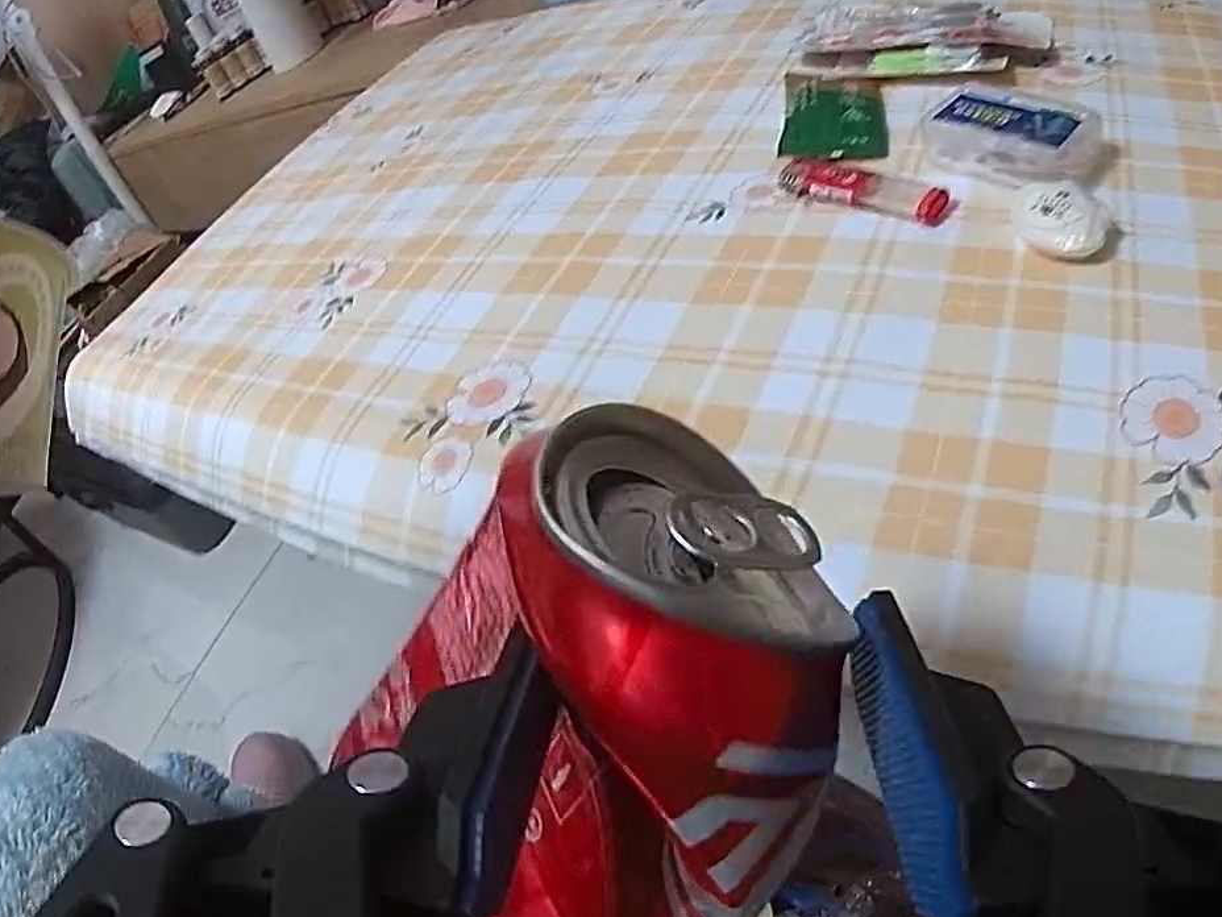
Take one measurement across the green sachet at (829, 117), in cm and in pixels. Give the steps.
Real size ≈ 5.5 cm
Endpoints: (785, 115), (887, 121)
Size in pixels = √((887 - 785)² + (121 - 115)²) = 102 px
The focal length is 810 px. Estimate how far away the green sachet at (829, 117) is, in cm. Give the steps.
Distance from the camera = focal length · real size / size in pixels = 810 · 5.5 / 102 = 43.7 cm
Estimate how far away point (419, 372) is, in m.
0.366
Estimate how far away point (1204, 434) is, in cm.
23.6
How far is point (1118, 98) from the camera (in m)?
0.388
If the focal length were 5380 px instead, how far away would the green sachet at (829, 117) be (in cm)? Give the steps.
Distance from the camera = focal length · real size / size in pixels = 5380 · 5.5 / 102 = 290.1 cm
